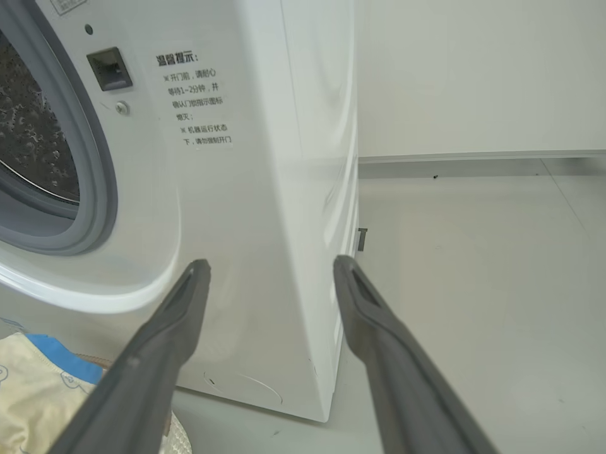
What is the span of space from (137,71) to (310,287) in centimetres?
19.7

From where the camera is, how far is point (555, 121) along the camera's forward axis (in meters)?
0.746

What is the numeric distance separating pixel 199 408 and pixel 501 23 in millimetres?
899

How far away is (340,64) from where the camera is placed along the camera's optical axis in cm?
37.3

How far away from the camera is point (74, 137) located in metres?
0.211

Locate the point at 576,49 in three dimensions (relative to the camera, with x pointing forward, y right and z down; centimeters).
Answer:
(65.8, 53.4, -34.8)

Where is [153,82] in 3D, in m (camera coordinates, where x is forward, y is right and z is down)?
(0.158, -0.077, -0.075)

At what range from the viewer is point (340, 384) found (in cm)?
48.3

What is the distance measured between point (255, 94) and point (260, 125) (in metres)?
0.015

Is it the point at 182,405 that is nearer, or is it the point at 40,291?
the point at 40,291

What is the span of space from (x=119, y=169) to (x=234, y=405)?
411mm

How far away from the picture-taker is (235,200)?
194 mm

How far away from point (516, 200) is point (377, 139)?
368mm

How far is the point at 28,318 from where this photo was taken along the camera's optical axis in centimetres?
43.8

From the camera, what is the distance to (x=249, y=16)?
13.8cm

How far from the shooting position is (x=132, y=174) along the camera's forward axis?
226mm

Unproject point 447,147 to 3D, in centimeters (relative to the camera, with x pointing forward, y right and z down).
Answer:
(81.8, 35.4, -19.6)

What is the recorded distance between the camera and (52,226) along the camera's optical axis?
0.335m

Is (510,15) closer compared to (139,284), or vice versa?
(139,284)

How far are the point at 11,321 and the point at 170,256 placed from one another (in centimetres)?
47.0

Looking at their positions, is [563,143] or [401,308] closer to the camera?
[401,308]

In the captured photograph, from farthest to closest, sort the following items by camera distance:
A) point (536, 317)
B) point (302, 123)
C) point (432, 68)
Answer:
point (432, 68)
point (536, 317)
point (302, 123)

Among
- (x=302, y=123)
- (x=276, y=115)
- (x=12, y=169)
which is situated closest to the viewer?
(x=276, y=115)
